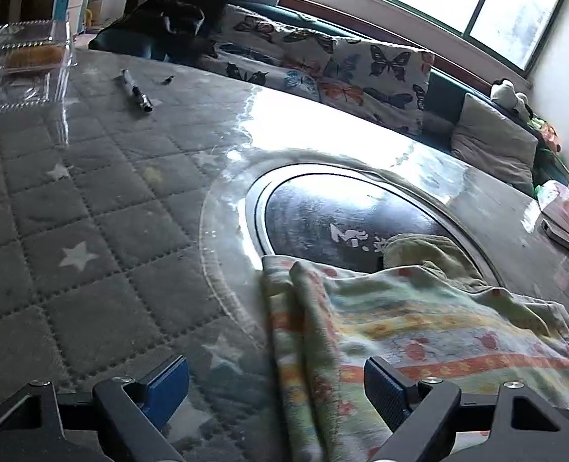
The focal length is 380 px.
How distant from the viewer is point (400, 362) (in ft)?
0.659

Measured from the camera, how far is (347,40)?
1.734 meters

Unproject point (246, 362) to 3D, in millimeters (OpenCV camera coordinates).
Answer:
(-20, 69, 189)

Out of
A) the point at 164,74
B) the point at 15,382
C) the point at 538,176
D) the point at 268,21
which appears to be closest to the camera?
the point at 15,382

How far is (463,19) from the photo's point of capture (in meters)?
2.380

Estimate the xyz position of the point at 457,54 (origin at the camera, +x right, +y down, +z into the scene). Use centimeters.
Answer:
(132.2, -139.7, 244.3)

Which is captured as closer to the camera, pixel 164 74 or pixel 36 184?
pixel 36 184

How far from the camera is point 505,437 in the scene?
60mm

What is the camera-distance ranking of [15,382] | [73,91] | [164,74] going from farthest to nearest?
[164,74]
[73,91]
[15,382]

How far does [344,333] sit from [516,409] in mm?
137

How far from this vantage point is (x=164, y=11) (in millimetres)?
1289

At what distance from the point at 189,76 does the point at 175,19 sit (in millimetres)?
1030

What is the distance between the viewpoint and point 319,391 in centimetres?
17.2

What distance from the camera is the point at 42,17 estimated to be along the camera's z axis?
1.829 m

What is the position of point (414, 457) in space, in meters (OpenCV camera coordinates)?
(0.026, 0.044, 0.061)

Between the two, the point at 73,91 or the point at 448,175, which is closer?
the point at 73,91

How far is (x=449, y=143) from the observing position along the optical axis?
2014 millimetres

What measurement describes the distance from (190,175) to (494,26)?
10.451 ft

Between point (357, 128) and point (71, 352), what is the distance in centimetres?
50.1

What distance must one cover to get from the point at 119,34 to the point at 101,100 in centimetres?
107.7

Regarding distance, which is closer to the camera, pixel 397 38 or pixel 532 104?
pixel 397 38

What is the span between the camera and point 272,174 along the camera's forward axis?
1.170 feet

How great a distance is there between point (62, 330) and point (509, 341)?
0.984ft
